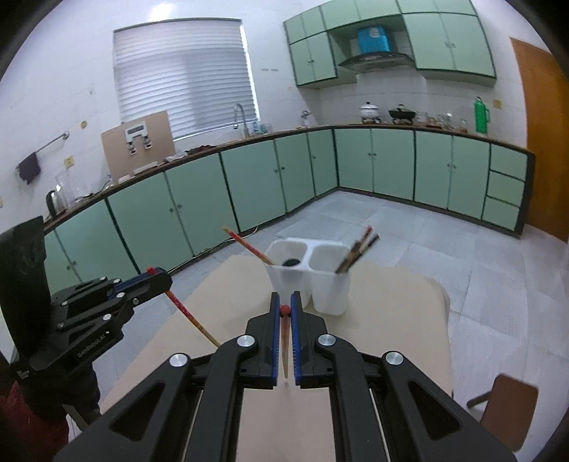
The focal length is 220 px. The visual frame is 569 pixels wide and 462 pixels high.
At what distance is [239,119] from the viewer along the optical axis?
1.96m

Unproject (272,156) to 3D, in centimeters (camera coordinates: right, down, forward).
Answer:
(-10.3, -71.7, 172.5)

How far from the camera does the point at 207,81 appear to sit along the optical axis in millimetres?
1608

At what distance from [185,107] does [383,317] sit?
7.081ft

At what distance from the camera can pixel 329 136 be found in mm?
2172

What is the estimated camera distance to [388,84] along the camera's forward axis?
1818 millimetres

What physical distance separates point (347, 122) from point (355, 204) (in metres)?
1.28

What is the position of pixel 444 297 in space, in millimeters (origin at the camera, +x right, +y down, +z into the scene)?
(350, 122, 371)

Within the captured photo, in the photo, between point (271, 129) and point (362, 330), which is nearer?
point (362, 330)

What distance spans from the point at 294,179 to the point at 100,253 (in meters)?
1.74

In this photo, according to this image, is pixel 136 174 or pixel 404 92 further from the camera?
pixel 404 92

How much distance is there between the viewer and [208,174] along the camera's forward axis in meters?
1.45

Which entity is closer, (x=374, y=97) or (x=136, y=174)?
(x=136, y=174)

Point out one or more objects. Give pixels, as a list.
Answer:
- matching chopstick (285, 352)
- brown stool (505, 402)

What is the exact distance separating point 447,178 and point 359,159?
976mm

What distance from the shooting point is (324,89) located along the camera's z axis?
245.6 centimetres

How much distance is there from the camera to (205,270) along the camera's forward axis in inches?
57.96

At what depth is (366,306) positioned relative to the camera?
1.264ft
